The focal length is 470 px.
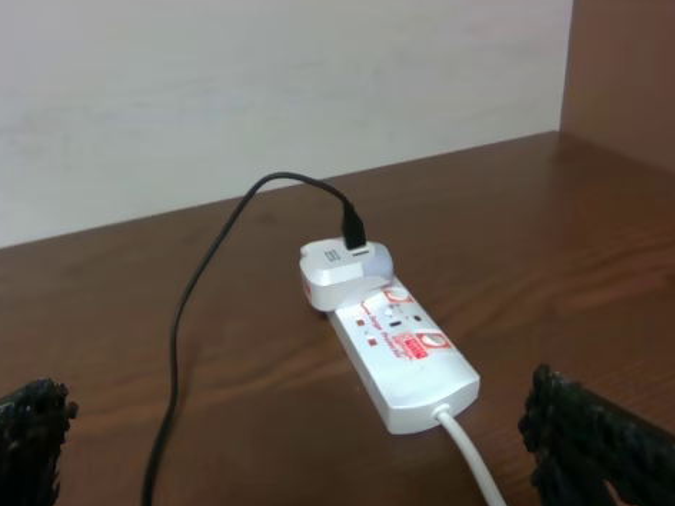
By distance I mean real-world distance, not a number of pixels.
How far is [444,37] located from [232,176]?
0.322 m

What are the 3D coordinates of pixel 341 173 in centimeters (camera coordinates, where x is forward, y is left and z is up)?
(64.4, -0.3, 10.9)

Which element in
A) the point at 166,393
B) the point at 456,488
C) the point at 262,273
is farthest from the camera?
the point at 262,273

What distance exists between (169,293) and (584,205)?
0.436 metres

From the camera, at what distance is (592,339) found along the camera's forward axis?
34.6 centimetres

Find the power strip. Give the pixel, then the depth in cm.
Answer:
(405,350), 31.1 cm

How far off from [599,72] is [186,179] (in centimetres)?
54.5

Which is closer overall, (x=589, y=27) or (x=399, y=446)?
(x=399, y=446)

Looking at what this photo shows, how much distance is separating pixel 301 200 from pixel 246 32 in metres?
0.206

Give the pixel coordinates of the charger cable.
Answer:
[179, 316]

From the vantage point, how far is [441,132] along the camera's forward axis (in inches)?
26.23

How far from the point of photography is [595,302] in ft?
1.246

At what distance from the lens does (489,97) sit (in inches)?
26.20

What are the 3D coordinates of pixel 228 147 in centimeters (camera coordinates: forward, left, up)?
(57.7, 14.0, 13.3)

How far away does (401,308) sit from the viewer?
0.349 m

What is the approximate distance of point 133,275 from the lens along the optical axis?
456mm

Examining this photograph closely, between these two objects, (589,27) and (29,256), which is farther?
(589,27)

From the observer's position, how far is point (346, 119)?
611mm

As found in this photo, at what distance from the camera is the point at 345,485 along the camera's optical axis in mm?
258
